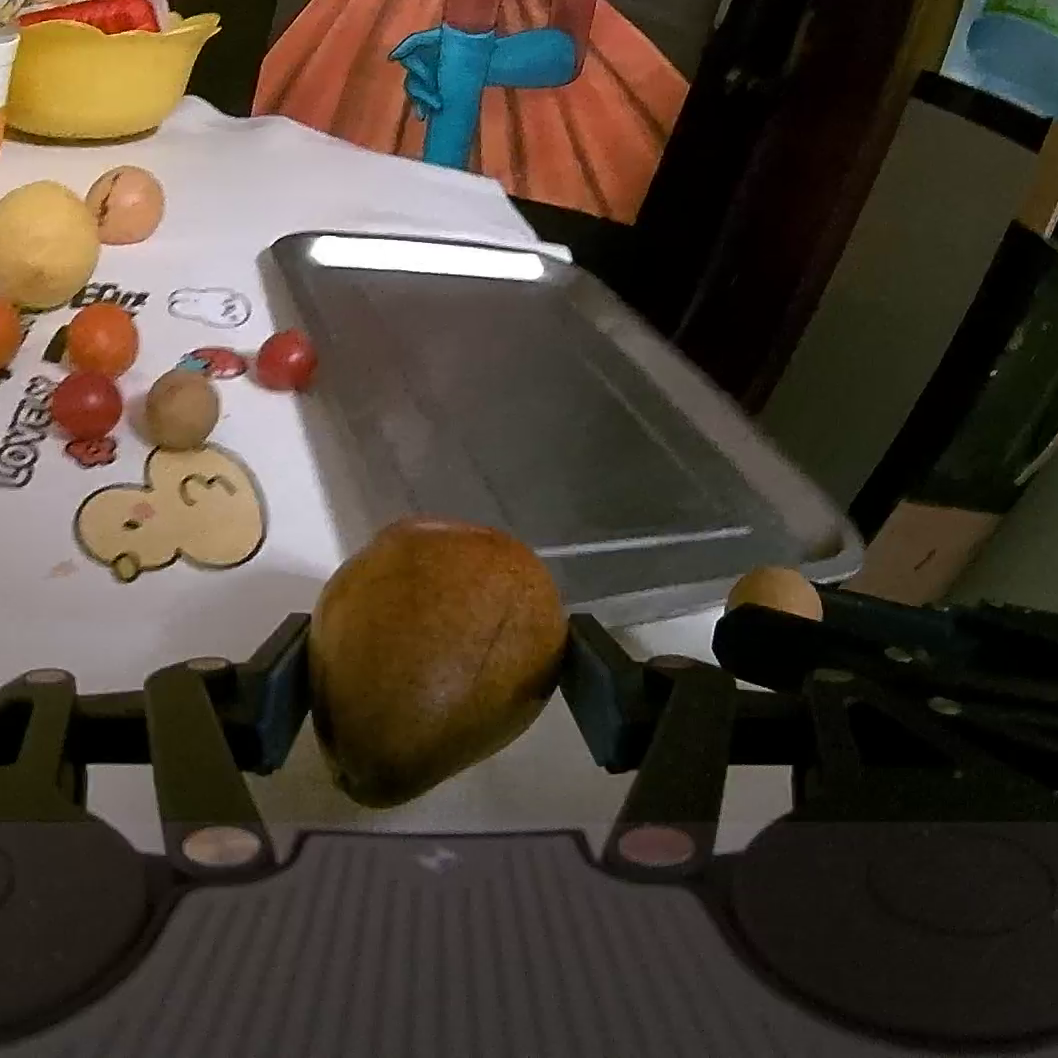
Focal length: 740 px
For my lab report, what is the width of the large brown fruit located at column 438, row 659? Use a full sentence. The large brown fruit located at column 438, row 659 has a width of 2.0 in.
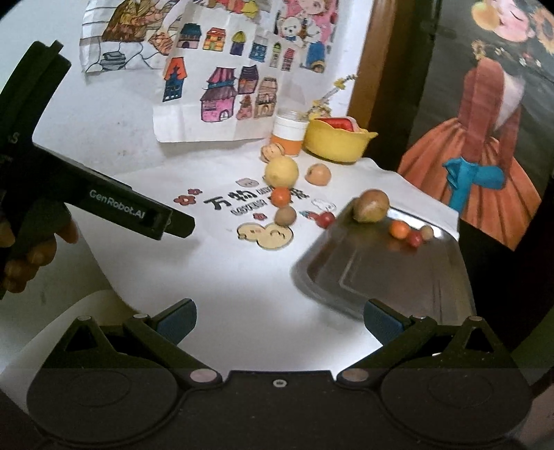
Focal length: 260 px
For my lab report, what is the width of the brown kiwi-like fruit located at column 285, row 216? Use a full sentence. The brown kiwi-like fruit located at column 285, row 216 has a width of 1.0 in.
